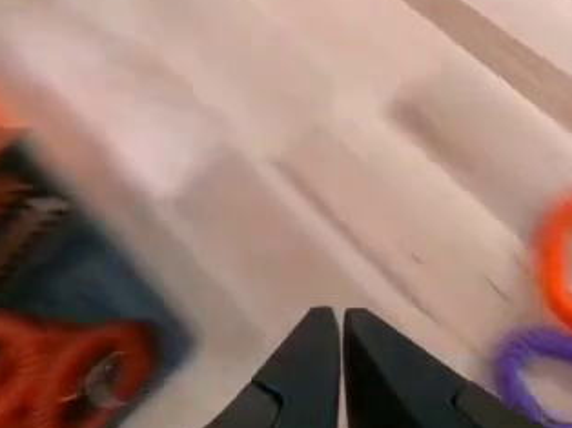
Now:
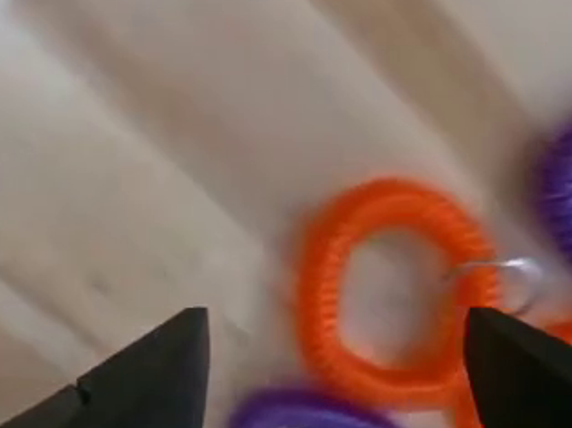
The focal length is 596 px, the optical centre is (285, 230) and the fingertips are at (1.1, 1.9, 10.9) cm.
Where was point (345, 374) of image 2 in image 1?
out of view
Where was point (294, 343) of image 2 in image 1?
[538, 298]
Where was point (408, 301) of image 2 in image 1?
out of view
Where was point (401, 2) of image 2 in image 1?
out of view
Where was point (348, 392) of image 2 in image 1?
out of view
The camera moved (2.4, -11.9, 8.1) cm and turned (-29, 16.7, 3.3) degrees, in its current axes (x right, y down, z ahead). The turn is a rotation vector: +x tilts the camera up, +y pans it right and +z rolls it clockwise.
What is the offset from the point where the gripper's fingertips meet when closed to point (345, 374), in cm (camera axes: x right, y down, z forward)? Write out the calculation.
Same point in image 1: out of view, so can't triangulate
Depth by eye ≈ 13.5 cm
Right of the camera = (x - centre x) * depth / focal length = (345 - 285) * 13.5 / 596 = 1.4 cm
Down from the camera = (y - centre y) * depth / focal length = (374 - 230) * 13.5 / 596 = 3.3 cm
Offset = (right, down, depth) - fingertips = (1.4, 3.3, 13.5) - (1.1, 1.9, 10.9) = (0.3, 1.4, 2.6) cm
Between the fingers? no
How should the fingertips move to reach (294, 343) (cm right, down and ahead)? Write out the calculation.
Same point in image 1: (538, 298)
Lens distortion: small
Without the rotation = (538, 298) rotated by (29, -16.7, -3.3) degrees = (354, -22)
Shift in y = -22 - 343 = -365 px
Pixels from centre = -22 - 230 = -252 px
Depth = (focal length * move down - pixels from centre * move ahead) / shift = (596 * (-11.9) - (-252) * 8.1) / (-365) = (-7092.4 - (-2041.2)) / (-365) = -5051.2 / (-365) = 13.8 cm
Right of the camera = (x - centre x) * depth / focal length = (294 - 285) * 13.8 / 596 = 0.2 cm
Down from the camera = (y - centre y) * depth / focal length = (343 - 230) * 13.8 / 596 = 2.6 cm
Offset = (right, down, depth) - fingertips = (0.2, 2.6, 13.8) - (1.1, 1.9, 10.9) = (-0.9, 0.7, 2.9) cm
Between the fingers? no
